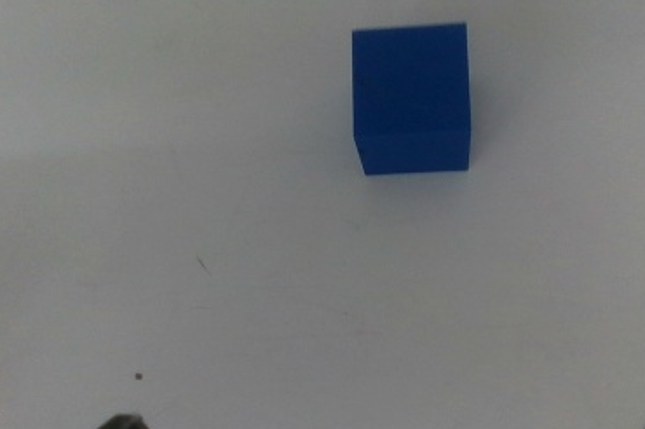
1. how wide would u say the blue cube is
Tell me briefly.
Best guess: 0.047 metres.
